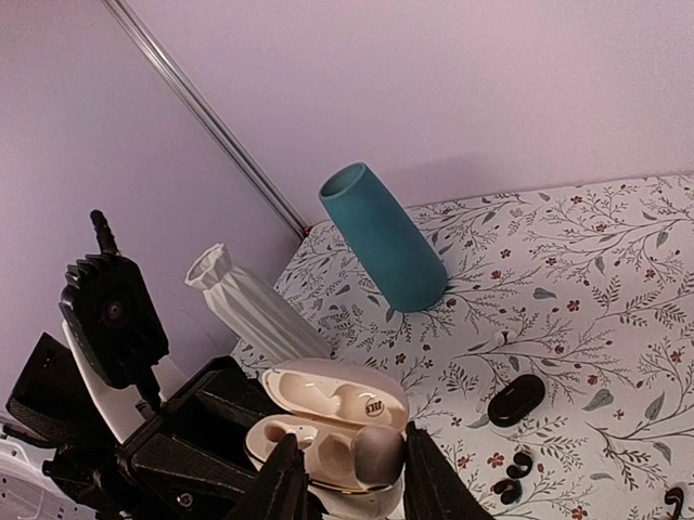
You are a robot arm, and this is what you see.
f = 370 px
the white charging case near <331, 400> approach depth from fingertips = 2.0 centimetres.
